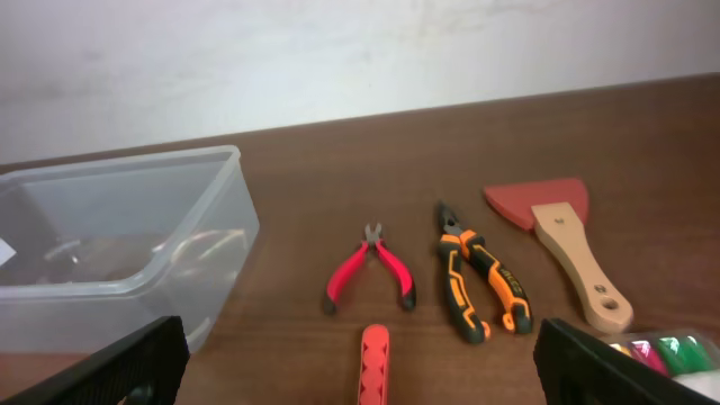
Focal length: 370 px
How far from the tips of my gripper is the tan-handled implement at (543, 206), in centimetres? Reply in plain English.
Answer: Straight-line range from the fingertips to the tan-handled implement: 29.7 centimetres.
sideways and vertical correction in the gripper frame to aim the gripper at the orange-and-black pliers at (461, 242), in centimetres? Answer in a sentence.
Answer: The in-plane displacement from the gripper axis to the orange-and-black pliers at (461, 242) amounts to 9.0 centimetres to the right and 9.3 centimetres down.
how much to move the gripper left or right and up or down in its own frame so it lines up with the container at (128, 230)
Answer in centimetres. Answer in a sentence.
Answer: In the gripper's frame, pointing the fingers straight at the container at (128, 230) calls for a shift of 28.2 centimetres to the left and 14.6 centimetres down.
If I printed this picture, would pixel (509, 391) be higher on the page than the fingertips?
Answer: No.
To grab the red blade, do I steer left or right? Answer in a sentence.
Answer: Relative to my fingers, the red blade is on my right.
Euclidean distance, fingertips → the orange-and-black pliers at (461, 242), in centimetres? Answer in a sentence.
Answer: From the end effector fingertips to the orange-and-black pliers at (461, 242) it is 24.1 centimetres.
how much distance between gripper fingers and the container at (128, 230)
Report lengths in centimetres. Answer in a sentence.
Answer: The distance from the fingertips to the container at (128, 230) is 44.8 centimetres.
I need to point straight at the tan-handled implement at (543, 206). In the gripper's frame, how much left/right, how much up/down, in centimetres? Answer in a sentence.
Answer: Aligning the claw with the tan-handled implement at (543, 206) in gripper coordinates takes 17.1 centimetres to the right and 7.2 centimetres down.
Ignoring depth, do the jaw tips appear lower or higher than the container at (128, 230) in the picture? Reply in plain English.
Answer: The jaw tips are lower in the picture.
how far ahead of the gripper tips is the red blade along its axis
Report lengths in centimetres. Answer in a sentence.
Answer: Counting only the direction the gripper points, the red blade is ahead of the jaw tips by 26.3 centimetres.
